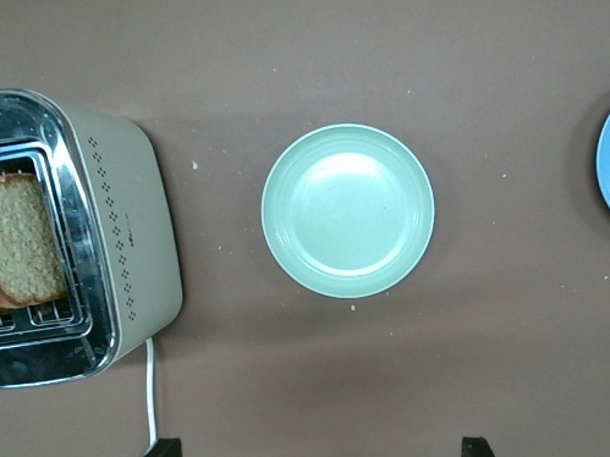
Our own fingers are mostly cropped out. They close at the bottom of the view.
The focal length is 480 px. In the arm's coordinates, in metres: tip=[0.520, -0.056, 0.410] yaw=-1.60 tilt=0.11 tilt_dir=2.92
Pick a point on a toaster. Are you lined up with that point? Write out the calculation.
Toaster: at (93, 160)
Spot straight below the gripper: (352, 255)
Offset right in the image ≈ -0.218 m
Offset up in the image ≈ 0.112 m
Image right, in the arm's axes = (cos(yaw), sin(yaw)) = (cos(-1.60), sin(-1.60)) = (-0.029, -1.000)
Image up, in the arm's axes = (-sin(yaw), cos(yaw)) = (1.000, -0.029)
Move = offset right * image right + offset up * image up = -0.218 * (-0.029, -1.000) + 0.112 * (1.000, -0.029) = (0.118, 0.215) m
New position = tip + move = (0.520, -0.056) + (0.118, 0.215) = (0.638, 0.159) m
Length of the move = sqrt(0.118^2 + 0.215^2) = 0.245 m
Lined up (within 0.02 m)? 0.245 >= 0.02, so no
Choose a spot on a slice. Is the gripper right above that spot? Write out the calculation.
Slice: at (5, 236)
Spot straight below the gripper: (352, 255)
Offset right in the image ≈ -0.265 m
Offset up in the image ≈ 0.053 m
Image right, in the arm's axes = (cos(yaw), sin(yaw)) = (cos(-1.60), sin(-1.60)) = (-0.029, -1.000)
Image up, in the arm's axes = (-sin(yaw), cos(yaw)) = (1.000, -0.029)
Move = offset right * image right + offset up * image up = -0.265 * (-0.029, -1.000) + 0.053 * (1.000, -0.029) = (0.061, 0.263) m
New position = tip + move = (0.520, -0.056) + (0.061, 0.263) = (0.581, 0.207) m
Length of the move = sqrt(0.061^2 + 0.263^2) = 0.270 m
Lined up (within 0.02 m)? 0.270 >= 0.02, so no
